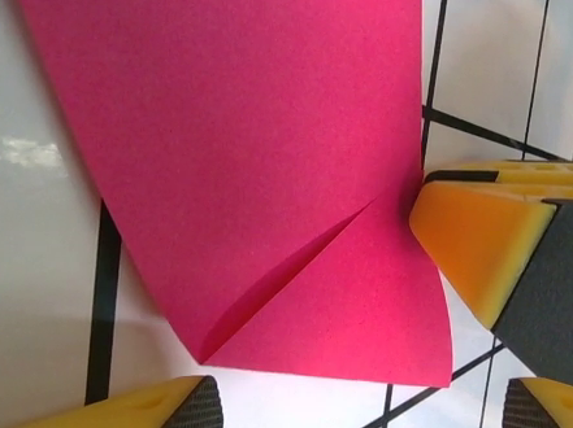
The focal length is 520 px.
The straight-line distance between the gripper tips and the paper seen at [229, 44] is 6.9 cm.
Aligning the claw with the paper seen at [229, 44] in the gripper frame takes 2.4 cm left and 5.8 cm up.
